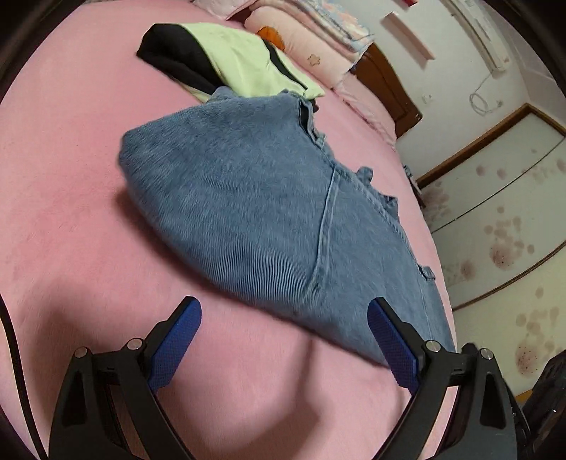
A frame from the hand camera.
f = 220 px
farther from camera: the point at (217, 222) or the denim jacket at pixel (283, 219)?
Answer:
The denim jacket at pixel (283, 219)
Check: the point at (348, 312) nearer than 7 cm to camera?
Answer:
No
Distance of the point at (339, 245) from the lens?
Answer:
19.9 cm
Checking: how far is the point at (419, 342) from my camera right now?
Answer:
6.7 cm
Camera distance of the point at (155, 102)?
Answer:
15.4 cm
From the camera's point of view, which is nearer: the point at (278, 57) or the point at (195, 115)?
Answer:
The point at (195, 115)
